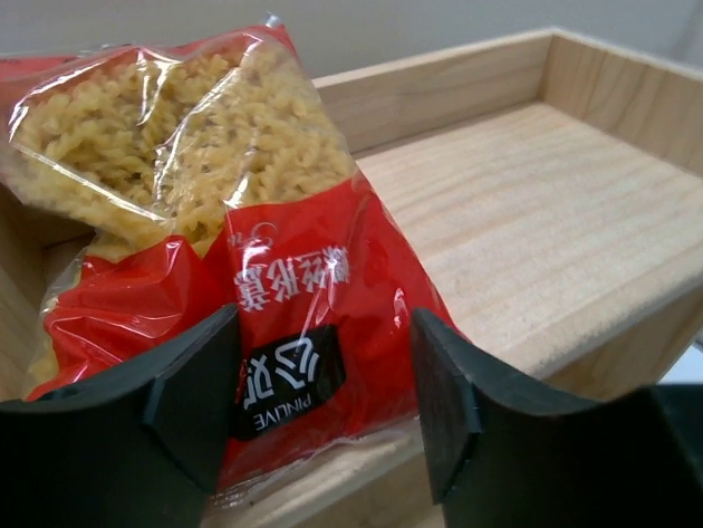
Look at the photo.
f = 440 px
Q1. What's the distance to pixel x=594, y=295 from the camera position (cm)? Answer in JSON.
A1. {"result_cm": 20.4}

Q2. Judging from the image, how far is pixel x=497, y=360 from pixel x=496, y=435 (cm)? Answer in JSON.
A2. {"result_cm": 3.4}

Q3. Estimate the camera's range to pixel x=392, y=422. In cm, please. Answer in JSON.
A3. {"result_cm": 15.3}

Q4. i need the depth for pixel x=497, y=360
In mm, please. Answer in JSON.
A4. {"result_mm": 98}

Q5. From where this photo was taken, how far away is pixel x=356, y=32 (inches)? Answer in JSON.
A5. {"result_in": 15.0}

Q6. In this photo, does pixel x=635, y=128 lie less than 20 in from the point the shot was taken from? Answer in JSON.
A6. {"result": true}

